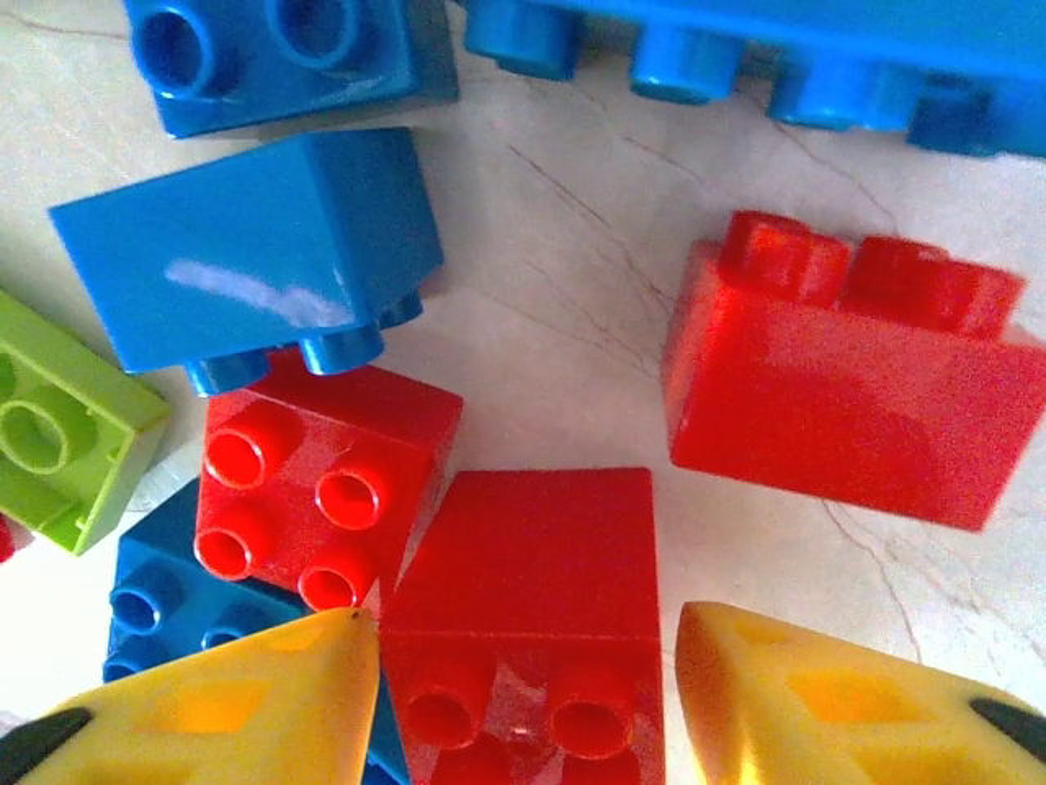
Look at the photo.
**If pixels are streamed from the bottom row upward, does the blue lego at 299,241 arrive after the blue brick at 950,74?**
No.

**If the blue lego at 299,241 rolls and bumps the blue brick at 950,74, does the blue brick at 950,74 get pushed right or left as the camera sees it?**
Right.

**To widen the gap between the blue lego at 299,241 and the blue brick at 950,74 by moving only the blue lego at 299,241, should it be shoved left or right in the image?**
Left.

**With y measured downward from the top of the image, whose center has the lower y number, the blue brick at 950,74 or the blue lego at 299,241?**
The blue brick.

